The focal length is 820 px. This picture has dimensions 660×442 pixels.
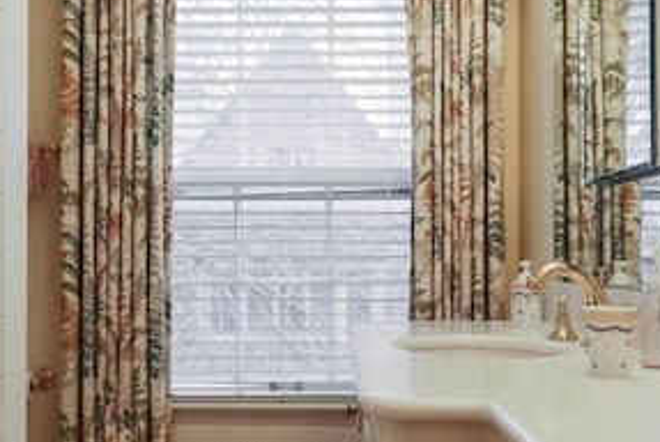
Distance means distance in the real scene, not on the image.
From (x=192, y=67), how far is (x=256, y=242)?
0.67m

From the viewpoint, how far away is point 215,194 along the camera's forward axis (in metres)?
2.97

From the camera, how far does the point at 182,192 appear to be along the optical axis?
2.96 metres

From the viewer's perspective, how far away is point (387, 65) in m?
2.97

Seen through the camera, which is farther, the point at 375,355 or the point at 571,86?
the point at 571,86

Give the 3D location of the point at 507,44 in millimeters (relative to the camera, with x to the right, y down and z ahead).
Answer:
(626, -622, 2921)

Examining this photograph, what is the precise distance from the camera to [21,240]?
1721mm

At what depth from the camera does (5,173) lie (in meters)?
1.62

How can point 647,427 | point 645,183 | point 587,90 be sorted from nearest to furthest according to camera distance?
point 647,427 → point 645,183 → point 587,90

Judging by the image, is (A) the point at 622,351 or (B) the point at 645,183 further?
(B) the point at 645,183

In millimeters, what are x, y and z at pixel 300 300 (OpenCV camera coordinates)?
(-109, 288, 2962)

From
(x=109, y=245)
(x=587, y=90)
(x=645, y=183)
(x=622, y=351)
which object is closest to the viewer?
(x=622, y=351)

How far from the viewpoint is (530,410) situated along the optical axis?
42.2 inches

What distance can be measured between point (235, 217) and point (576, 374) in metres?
1.76

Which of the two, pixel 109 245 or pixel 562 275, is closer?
pixel 562 275

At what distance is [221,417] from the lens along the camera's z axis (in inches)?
114

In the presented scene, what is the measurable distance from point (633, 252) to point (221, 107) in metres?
1.58

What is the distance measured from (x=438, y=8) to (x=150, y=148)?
1.10 metres

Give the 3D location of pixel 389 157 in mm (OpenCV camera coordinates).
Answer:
(215, -228, 2972)

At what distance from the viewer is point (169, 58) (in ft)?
9.31

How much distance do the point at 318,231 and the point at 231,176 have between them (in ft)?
1.22

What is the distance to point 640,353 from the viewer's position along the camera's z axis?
4.92 ft

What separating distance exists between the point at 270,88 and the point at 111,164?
0.63m
